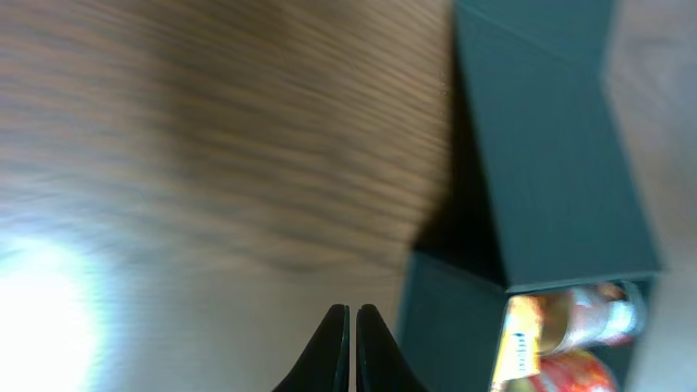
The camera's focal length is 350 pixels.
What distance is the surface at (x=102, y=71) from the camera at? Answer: The depth of the surface at (x=102, y=71) is 14.3 centimetres.
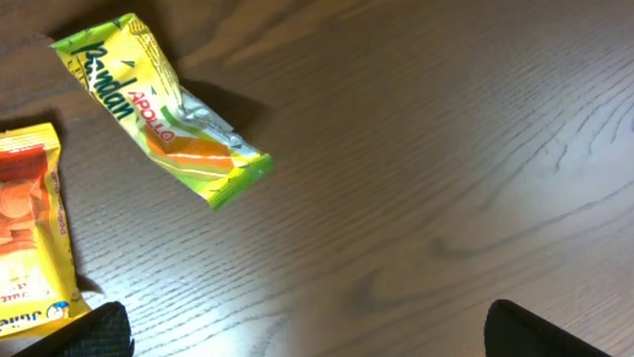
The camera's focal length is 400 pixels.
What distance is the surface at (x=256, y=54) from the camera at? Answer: The depth of the surface at (x=256, y=54) is 24.2 centimetres.
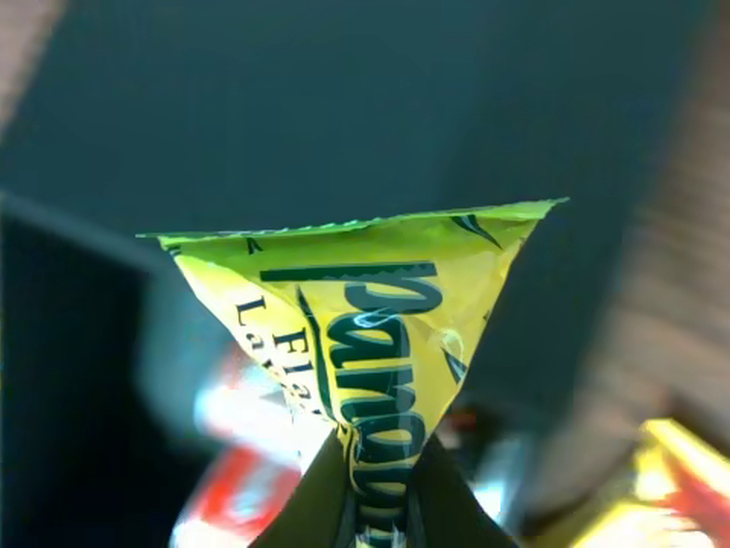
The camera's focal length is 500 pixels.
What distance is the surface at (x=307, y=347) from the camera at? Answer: The depth of the surface at (x=307, y=347) is 6.5 centimetres.
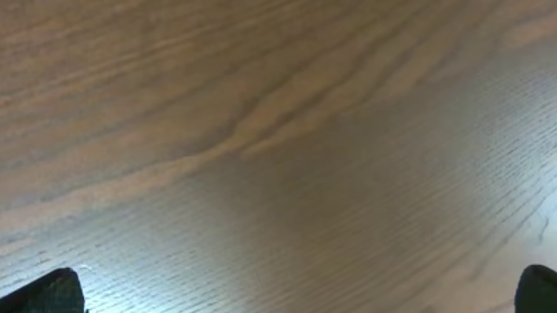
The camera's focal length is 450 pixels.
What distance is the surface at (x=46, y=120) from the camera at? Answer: The depth of the surface at (x=46, y=120) is 27.3 centimetres.
